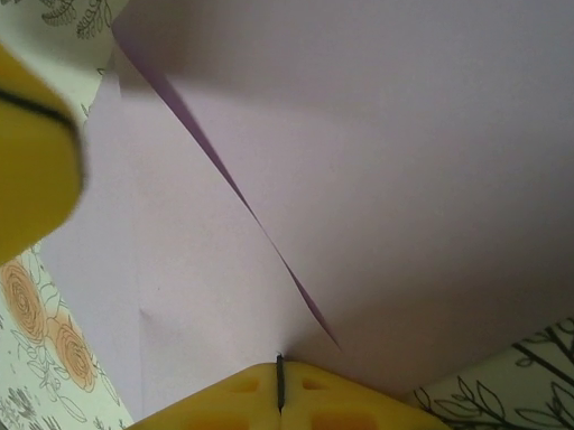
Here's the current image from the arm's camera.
Depth-wise, which is further back, the spot at pixel (239, 91) or the spot at pixel (99, 244)?
The spot at pixel (99, 244).
Depth of the spot at pixel (501, 278) from the viewer, in millimetres? A rough figure will do. Write numbers in words.
Sixty-three millimetres.
How much greater is the camera distance to the spot at pixel (186, 339) than to the spot at pixel (485, 213), in millimetres? A rough figure will do. Write numbers in words.
Fifty-two millimetres.
Camera-to-spot at pixel (331, 407) range, in millimetres? A rough figure will do. Write numbers in words.
Seventy-one millimetres.
